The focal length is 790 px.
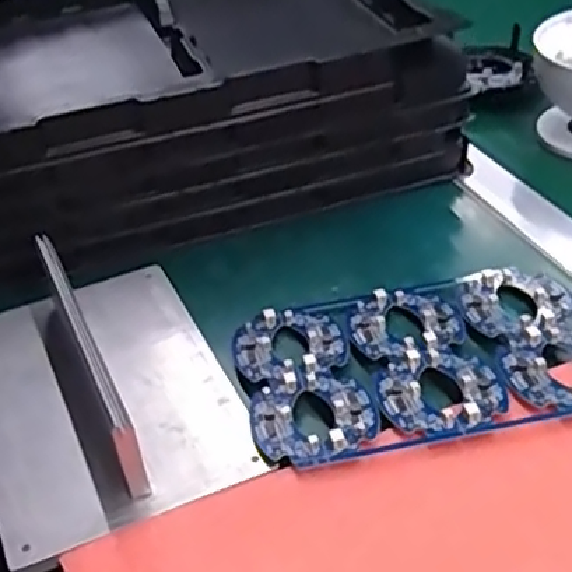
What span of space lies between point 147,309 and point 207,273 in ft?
0.16

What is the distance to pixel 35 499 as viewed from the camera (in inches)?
15.32

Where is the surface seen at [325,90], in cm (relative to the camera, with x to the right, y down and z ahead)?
(2.5, -12.6, 54.5)

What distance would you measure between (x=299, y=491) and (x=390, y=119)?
0.967 feet

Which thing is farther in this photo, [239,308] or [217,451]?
[239,308]

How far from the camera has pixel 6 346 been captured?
0.49 metres

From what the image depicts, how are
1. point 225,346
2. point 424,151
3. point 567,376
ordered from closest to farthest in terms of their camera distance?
1. point 567,376
2. point 225,346
3. point 424,151

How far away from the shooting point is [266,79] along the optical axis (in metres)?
0.53

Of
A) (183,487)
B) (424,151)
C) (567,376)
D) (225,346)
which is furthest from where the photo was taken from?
(424,151)

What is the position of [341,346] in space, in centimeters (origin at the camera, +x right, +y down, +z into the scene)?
(3.3, 3.6, 46.8)

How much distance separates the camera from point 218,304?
20.21 inches

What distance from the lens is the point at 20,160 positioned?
1.659 ft

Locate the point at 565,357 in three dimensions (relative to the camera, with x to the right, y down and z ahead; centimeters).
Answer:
(15.5, 4.0, 44.1)

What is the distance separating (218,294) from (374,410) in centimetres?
14.9

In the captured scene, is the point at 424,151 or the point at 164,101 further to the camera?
the point at 424,151

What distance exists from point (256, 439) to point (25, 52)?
42.4cm

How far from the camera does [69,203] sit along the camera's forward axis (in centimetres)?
53.2

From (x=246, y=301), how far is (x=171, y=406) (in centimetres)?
10.1

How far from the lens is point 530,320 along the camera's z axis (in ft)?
1.54

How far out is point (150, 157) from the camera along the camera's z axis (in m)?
0.54

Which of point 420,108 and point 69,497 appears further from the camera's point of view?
point 420,108

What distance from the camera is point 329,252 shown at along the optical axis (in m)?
0.56

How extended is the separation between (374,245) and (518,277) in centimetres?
10.9
